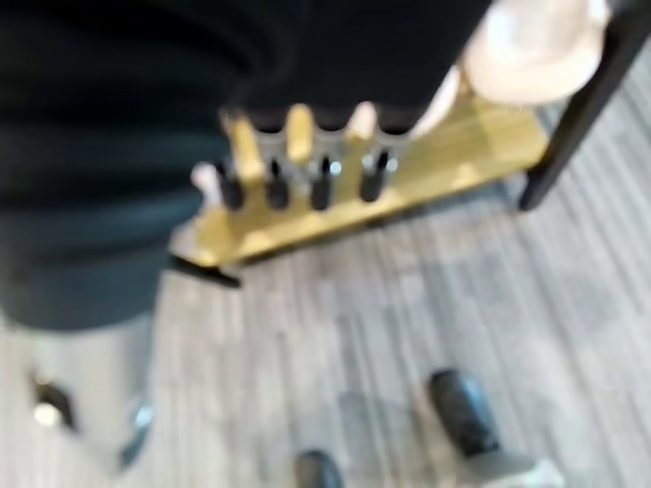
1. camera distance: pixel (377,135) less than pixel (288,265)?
Yes.
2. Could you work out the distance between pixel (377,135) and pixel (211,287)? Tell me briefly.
Just about 599 mm.
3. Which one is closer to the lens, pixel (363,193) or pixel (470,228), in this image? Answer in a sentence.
I'd say pixel (363,193).
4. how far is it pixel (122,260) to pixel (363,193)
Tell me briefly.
roughly 111 mm
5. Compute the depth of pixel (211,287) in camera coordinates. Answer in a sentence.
Its depth is about 662 mm.
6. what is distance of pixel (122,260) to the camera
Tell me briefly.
Approximately 83 mm.
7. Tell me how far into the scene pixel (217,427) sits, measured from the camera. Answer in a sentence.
It's about 580 mm away.
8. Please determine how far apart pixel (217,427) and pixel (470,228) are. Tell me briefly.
Straight line: 560 mm.
